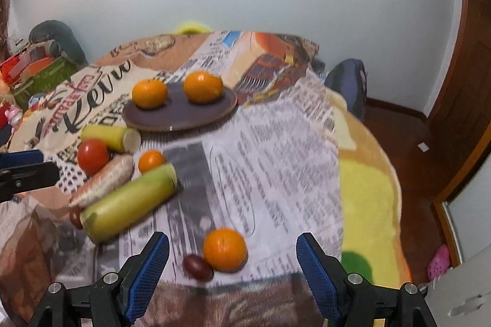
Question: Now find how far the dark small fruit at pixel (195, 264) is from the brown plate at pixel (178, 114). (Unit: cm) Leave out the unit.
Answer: 24.8

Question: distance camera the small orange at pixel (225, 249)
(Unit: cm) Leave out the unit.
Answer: 16.6

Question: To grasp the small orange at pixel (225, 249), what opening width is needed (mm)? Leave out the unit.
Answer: 37

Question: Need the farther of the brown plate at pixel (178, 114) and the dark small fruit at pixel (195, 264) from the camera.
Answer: brown plate

